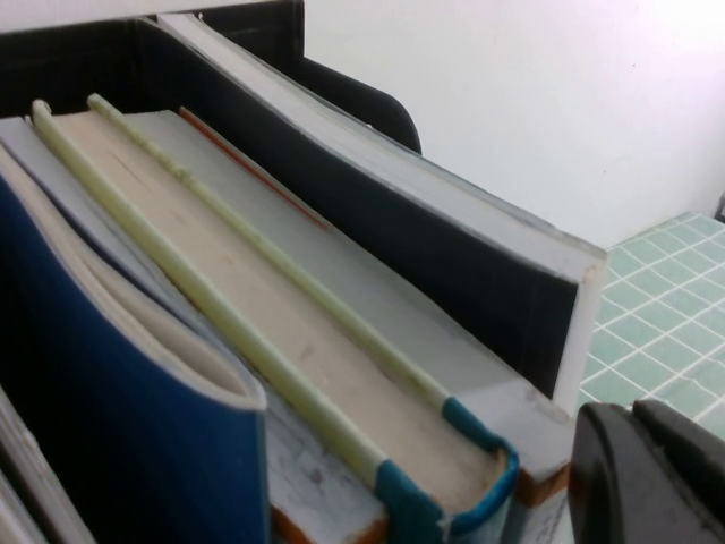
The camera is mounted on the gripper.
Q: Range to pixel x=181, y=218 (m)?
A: 0.167 meters from the camera.
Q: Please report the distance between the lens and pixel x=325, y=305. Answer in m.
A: The depth is 0.141 meters.
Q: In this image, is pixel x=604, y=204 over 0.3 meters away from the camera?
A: yep
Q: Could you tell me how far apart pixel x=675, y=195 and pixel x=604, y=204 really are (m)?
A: I'd say 0.130 meters.
